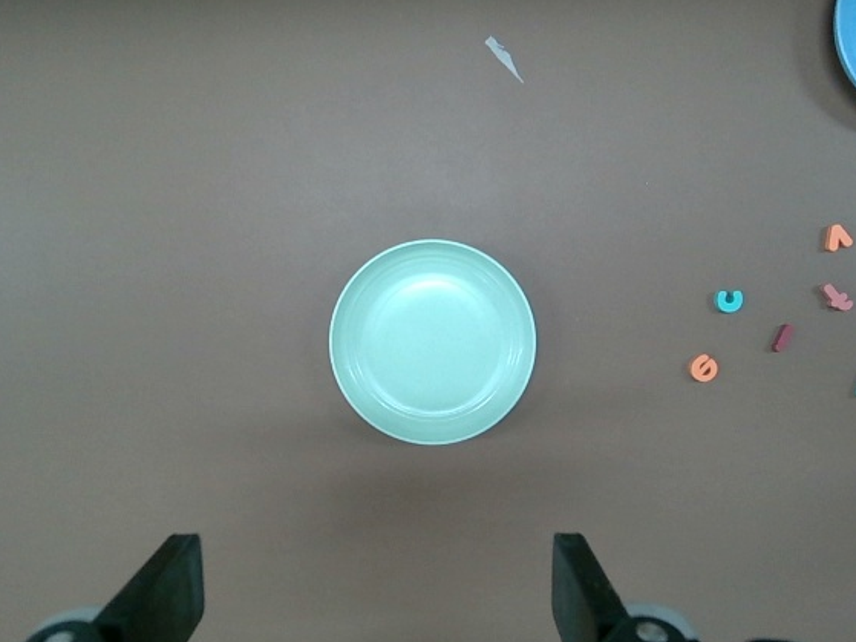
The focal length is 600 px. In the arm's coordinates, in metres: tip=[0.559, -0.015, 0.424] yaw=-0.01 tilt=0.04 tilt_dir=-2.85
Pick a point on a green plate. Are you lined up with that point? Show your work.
Green plate: pixel (432, 340)
Spot straight below the gripper: (423, 342)
Error right in the image: about 0.008 m
Error up in the image: about 0.002 m
Image right, in the arm's axes = (cos(yaw), sin(yaw)) = (cos(-0.01), sin(-0.01)) = (1.000, -0.010)
Image up, in the arm's axes = (-sin(yaw), cos(yaw)) = (0.010, 1.000)
Move = error right * image right + error up * image up = 0.008 * (1.000, -0.010) + 0.002 * (0.010, 1.000) = (0.008, 0.002) m
New position = tip + move = (0.559, -0.015) + (0.008, 0.002) = (0.567, -0.013) m
Length of the move = sqrt(0.008^2 + 0.002^2) = 0.008 m
Lined up (within 0.02 m)? 0.008 < 0.02, so yes
